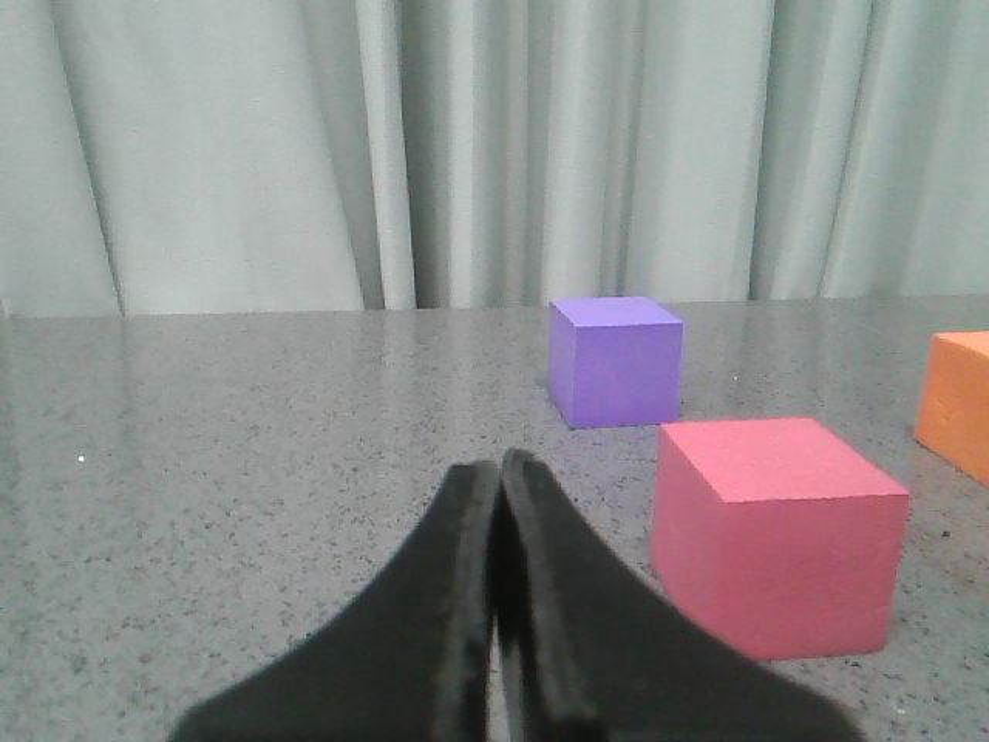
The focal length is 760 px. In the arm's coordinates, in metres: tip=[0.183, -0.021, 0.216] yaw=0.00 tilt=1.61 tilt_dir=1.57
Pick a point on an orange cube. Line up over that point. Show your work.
Orange cube: pixel (952, 418)
Where the gripper would land: (492, 556)
Offset right in the image ≈ 0.233 m
Offset up in the image ≈ 0.252 m
Image right, in the arm's axes = (cos(yaw), sin(yaw)) = (cos(0.00), sin(0.00)) = (1.000, 0.000)
Image up, in the arm's axes = (-sin(yaw), cos(yaw)) = (0.000, 1.000)
Move = offset right × image right + offset up × image up = 0.233 × (1.000, 0.000) + 0.252 × (0.000, 1.000) = (0.233, 0.252) m
Goal = tip + move = (0.183, -0.021) + (0.233, 0.252) = (0.416, 0.231) m
Distance to move = √(0.233² + 0.252²) = 0.343 m
Already lined up (within 0.02 m)? 0.343 ≥ 0.02, so no
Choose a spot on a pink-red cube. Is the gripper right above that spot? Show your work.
Pink-red cube: pixel (778, 524)
Where the gripper would land: (492, 556)
Offset right in the image ≈ 0.089 m
Offset up in the image ≈ 0.105 m
Image right, in the arm's axes = (cos(yaw), sin(yaw)) = (cos(0.00), sin(0.00)) = (1.000, 0.000)
Image up, in the arm's axes = (-sin(yaw), cos(yaw)) = (0.000, 1.000)
Move = offset right × image right + offset up × image up = 0.089 × (1.000, 0.000) + 0.105 × (0.000, 1.000) = (0.089, 0.105) m
Goal = tip + move = (0.183, -0.021) + (0.089, 0.105) = (0.272, 0.084) m
Distance to move = √(0.089² + 0.105²) = 0.138 m
Lined up (within 0.02 m)? 0.138 ≥ 0.02, so no
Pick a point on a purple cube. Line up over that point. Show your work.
Purple cube: pixel (615, 347)
Where the gripper would land: (492, 556)
Offset right in the image ≈ 0.069 m
Offset up in the image ≈ 0.289 m
Image right, in the arm's axes = (cos(yaw), sin(yaw)) = (cos(0.00), sin(0.00)) = (1.000, 0.000)
Image up, in the arm's axes = (-sin(yaw), cos(yaw)) = (0.000, 1.000)
Move = offset right × image right + offset up × image up = 0.069 × (1.000, 0.000) + 0.289 × (0.000, 1.000) = (0.069, 0.289) m
Goal = tip + move = (0.183, -0.021) + (0.069, 0.289) = (0.252, 0.268) m
Distance to move = √(0.069² + 0.289²) = 0.297 m
Already lined up (within 0.02 m)? 0.297 ≥ 0.02, so no
